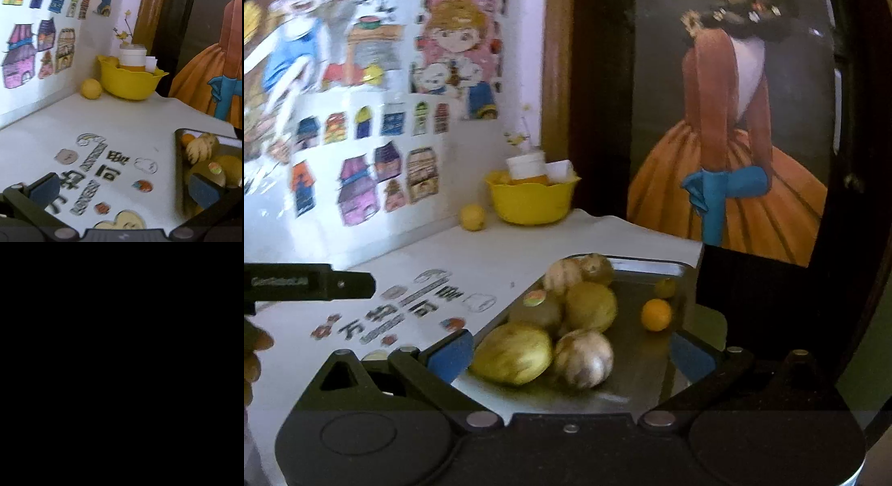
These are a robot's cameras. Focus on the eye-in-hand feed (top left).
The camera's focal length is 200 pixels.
(1) Depth reading at pixel (48,157)? Answer in inches.
Solution: ~11.7 inches
(2) nearer the camera? the white table at (68,132) or the yellow fruit at (90,89)
Solution: The white table
(3) Please report how much more distance separates the camera from pixel (184,156) than from pixel (0,131). Answer in inches.
Solution: ~2.7 inches
